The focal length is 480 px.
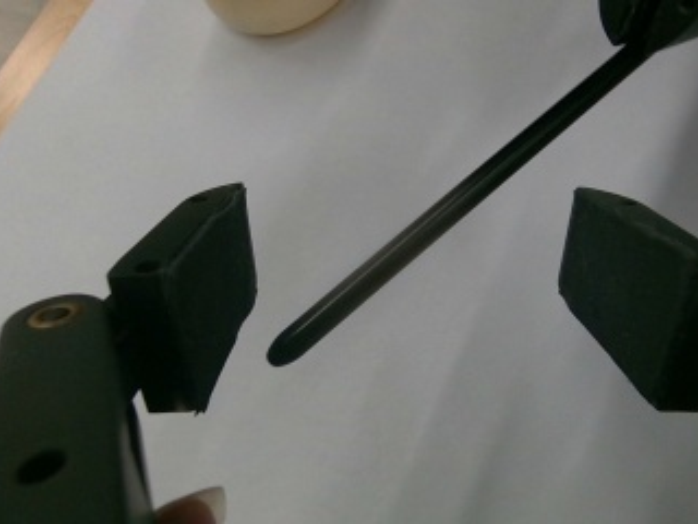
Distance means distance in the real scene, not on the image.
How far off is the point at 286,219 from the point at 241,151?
2.12 inches

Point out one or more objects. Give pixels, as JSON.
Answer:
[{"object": "thin black rod", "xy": [454, 201]}]

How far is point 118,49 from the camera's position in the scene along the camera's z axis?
329 mm

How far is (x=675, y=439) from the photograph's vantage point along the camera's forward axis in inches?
5.77

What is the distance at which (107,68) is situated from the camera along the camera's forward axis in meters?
0.326

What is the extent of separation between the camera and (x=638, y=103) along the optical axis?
18.6 cm

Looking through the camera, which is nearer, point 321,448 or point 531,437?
point 531,437

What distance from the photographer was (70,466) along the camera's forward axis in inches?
2.09

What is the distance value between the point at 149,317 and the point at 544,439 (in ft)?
0.460

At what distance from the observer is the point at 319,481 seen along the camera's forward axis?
0.186 metres

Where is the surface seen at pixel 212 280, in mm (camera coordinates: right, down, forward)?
(-26, 4, 93)

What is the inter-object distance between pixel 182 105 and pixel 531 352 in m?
0.239

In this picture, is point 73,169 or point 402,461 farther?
point 73,169

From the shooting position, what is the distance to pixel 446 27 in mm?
234

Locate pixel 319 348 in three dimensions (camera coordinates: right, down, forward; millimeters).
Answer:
(-12, 37, 204)

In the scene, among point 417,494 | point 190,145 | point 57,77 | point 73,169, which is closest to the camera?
point 417,494

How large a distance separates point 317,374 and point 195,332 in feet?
0.396

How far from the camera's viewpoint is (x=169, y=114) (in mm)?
289
